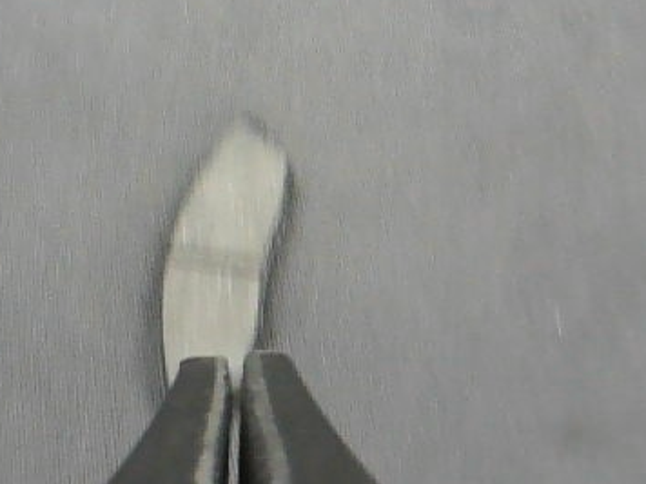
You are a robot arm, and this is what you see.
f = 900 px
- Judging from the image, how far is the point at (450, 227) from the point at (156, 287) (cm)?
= 10.8
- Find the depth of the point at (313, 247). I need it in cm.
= 32.5
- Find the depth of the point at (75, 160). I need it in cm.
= 33.6
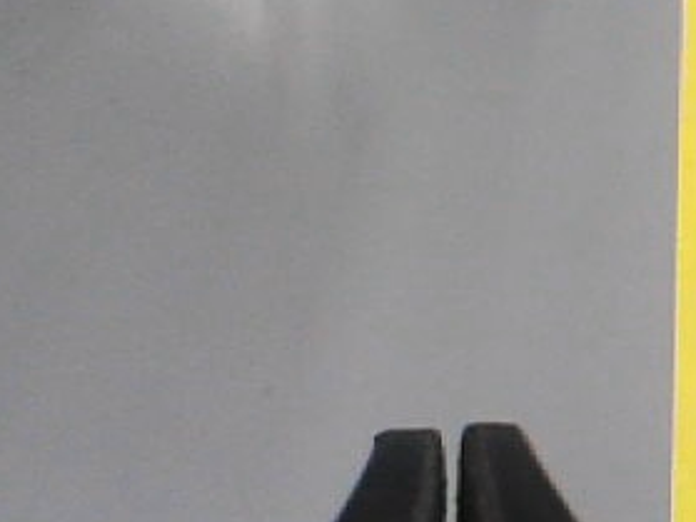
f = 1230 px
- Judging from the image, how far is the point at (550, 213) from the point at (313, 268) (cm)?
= 32.0
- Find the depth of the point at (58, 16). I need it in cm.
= 200.9
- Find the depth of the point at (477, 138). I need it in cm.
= 172.2
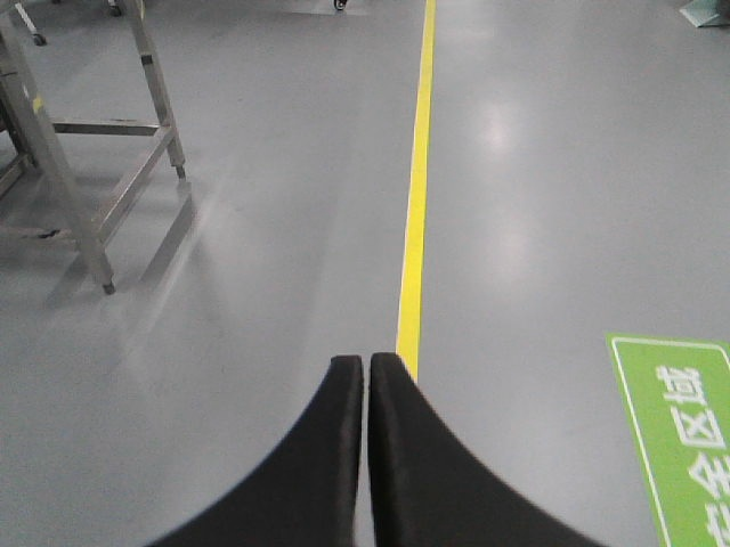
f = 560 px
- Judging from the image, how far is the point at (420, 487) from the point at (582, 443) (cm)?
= 126.6
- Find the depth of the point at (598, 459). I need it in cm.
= 116.6
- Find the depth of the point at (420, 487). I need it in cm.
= 7.0
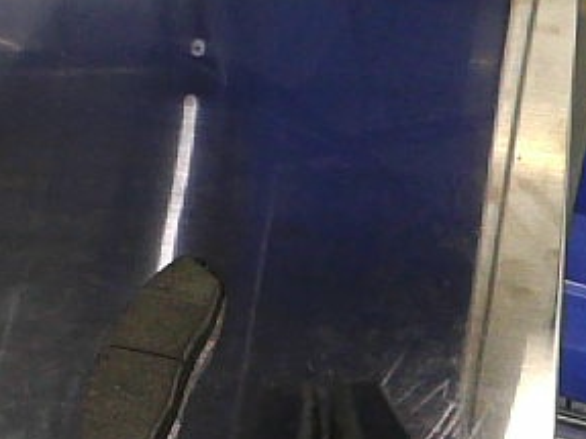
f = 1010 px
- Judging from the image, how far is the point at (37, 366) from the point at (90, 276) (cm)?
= 5.1
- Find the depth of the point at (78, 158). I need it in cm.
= 50.3
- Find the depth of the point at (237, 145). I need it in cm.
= 50.9
